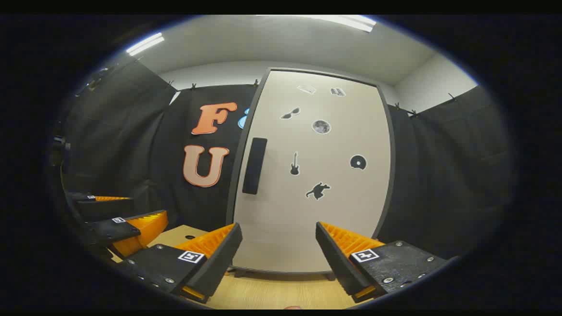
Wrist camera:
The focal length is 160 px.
| lens-to-handle at (254, 165) distance (inches) | 12.9 |
| viewer distance to the closed cabinet door at (315, 181) (inches) | 13.2 |
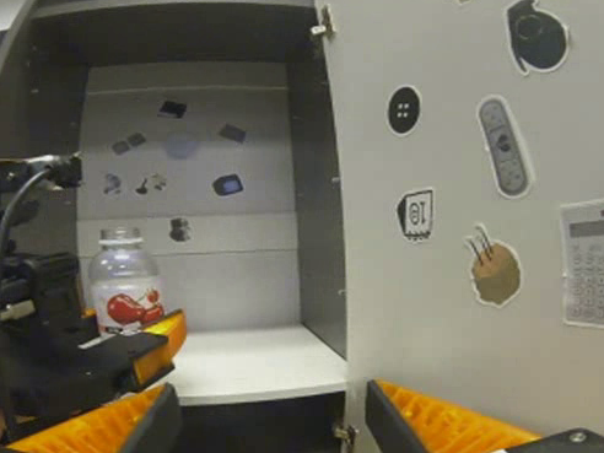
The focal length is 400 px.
| lens-to-spot at pixel (359, 403) distance (inches) | 14.0 |
| viewer distance to the white cabinet door at (572, 193) (inches) | 5.3 |
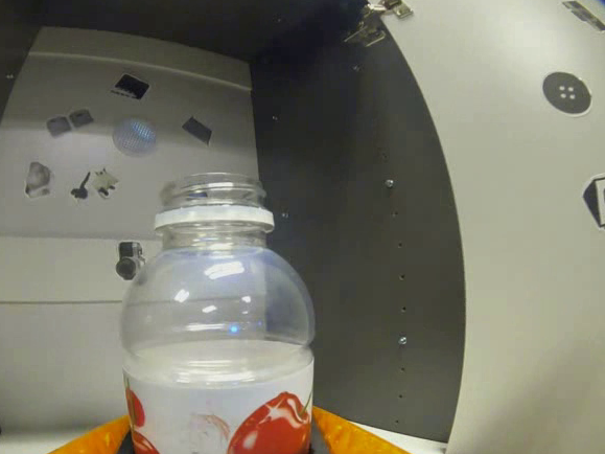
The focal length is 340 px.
| lens-to-spot at pixel (57, 30) distance (inches) | 12.6 |
| viewer distance to the spot at pixel (272, 156) (inches) | 17.9 |
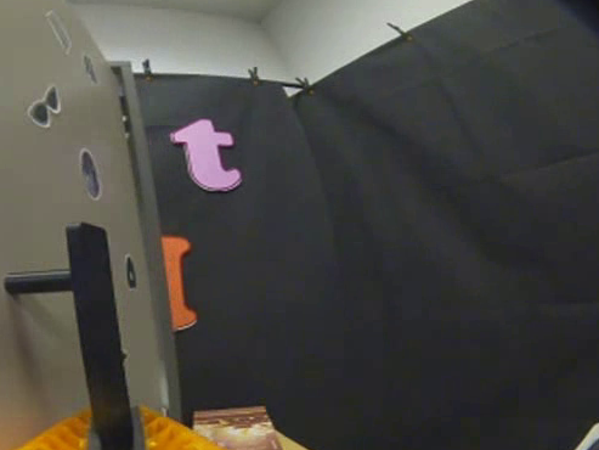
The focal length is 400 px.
| lens-to-spot at pixel (28, 420) distance (inches) | 3.5 |
| viewer distance to the spot at pixel (94, 16) (inches) | 63.0 |
